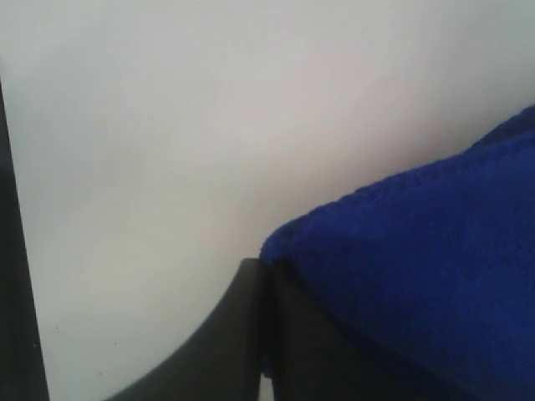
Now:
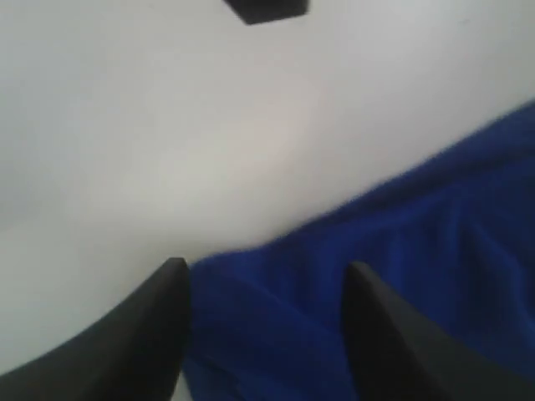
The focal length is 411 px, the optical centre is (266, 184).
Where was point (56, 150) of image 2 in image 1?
[155, 93]
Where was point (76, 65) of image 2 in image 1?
out of view
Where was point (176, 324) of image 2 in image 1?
on the gripper
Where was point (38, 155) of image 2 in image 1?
[139, 102]
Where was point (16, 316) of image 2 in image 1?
[134, 286]
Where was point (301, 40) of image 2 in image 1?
out of view
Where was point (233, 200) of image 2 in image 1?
[375, 113]
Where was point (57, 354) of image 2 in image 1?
on the gripper
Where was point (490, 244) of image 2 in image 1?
out of view
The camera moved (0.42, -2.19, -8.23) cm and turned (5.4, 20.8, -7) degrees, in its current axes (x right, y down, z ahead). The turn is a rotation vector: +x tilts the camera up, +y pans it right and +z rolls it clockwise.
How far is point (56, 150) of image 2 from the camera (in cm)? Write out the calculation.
In image 1: (155, 93)
Lens distortion: small
Without the rotation = (155, 93) rotated by (-5.4, -20.8, 7) degrees = (-14, 95)
Disparity in x = -14 - 56 = -70 px
Pixels from centre = -14 - 266 = -280 px
Depth = (focal length * move right - pixels from centre * move ahead) / disparity = (411 * 0.42 - (-280) * (-8.23)) / (-70) = (172.62 - 2304.4) / (-70) = -2131.78 / (-70) = 30.5 cm
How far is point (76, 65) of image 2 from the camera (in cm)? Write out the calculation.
In image 1: out of view, so can't triangulate
Estimated depth ≈ 31.8 cm
